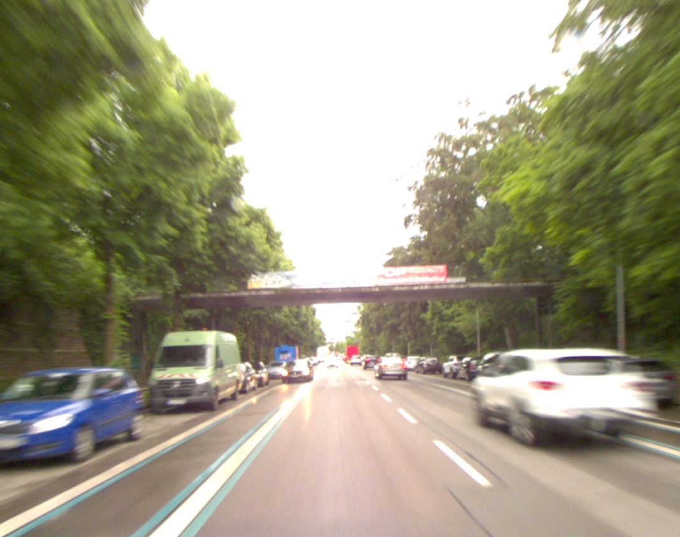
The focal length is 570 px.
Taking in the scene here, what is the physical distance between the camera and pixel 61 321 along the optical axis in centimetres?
2279

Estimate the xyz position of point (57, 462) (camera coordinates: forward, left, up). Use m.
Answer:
(7.98, 4.14, -2.82)

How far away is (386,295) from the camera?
32.2 metres

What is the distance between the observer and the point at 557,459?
310 inches

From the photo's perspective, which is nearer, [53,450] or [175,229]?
[53,450]

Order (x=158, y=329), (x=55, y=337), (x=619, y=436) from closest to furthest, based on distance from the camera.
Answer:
(x=619, y=436) → (x=55, y=337) → (x=158, y=329)

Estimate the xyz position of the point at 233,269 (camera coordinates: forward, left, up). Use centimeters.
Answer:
(2514, 465, -13)

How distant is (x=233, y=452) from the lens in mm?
9852

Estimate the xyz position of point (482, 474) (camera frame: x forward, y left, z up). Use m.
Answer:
(7.96, -2.05, -2.95)

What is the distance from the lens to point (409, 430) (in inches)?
496

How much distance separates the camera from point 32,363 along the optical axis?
76.2 feet

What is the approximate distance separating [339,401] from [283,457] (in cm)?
1208

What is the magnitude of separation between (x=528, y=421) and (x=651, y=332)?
20.9m

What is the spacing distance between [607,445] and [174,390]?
1239 centimetres

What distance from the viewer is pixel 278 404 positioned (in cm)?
1940

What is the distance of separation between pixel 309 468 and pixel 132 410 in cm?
431

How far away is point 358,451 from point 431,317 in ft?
156

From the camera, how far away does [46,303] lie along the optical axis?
2191 centimetres

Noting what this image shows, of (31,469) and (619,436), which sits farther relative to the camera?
(31,469)

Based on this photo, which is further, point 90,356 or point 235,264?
point 90,356

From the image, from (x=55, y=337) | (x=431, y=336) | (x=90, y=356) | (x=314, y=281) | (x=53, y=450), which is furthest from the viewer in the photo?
(x=431, y=336)

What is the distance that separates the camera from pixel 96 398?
30.3ft

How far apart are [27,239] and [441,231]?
25.4 metres
